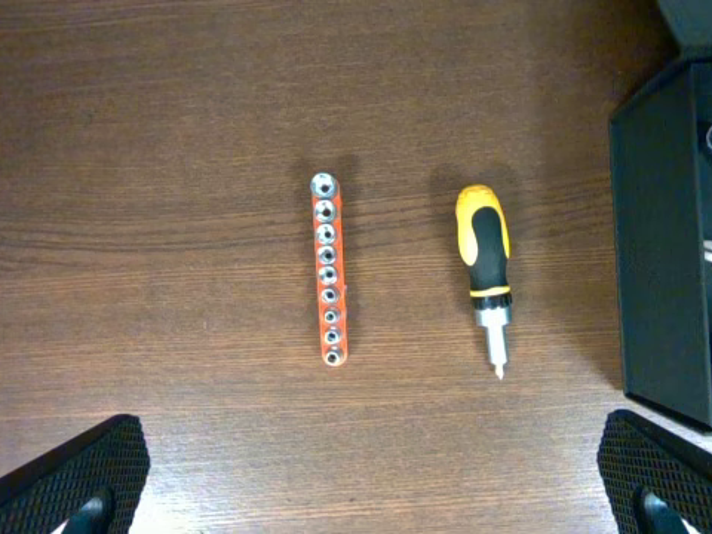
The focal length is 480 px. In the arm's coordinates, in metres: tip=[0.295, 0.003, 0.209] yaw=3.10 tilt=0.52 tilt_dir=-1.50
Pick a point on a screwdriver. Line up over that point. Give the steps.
Screwdriver: pixel (482, 223)
Where the gripper would land: (396, 342)
Error right in the picture ≈ 0.050 m
Error up in the picture ≈ 0.073 m
Picture right, in the arm's axes = (cos(yaw), sin(yaw)) = (cos(3.10), sin(3.10)) = (-0.999, 0.042)
Picture up, in the arm's axes = (-sin(yaw), cos(yaw)) = (-0.042, -0.999)
Move = error right * picture right + error up * picture up = 0.050 * (-0.999, 0.042) + 0.073 * (-0.042, -0.999) = (-0.053, -0.071) m
Goal = tip + move = (0.295, 0.003) + (-0.053, -0.071) = (0.242, -0.068) m
Distance to move = sqrt((-0.053)^2 + (-0.071)^2) = 0.089 m
Lined up before the move (within 0.02 m)? 0.089 >= 0.02, so no
